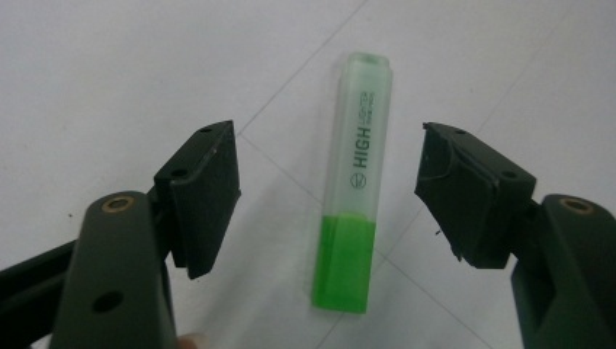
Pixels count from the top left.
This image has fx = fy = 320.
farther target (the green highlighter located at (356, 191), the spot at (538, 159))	spot at (538, 159)
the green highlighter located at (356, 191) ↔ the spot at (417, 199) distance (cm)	4
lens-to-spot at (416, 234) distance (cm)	15
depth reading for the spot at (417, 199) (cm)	16
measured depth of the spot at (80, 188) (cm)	15
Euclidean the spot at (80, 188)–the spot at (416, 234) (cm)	16
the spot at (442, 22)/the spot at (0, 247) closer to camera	spot at (0, 247)
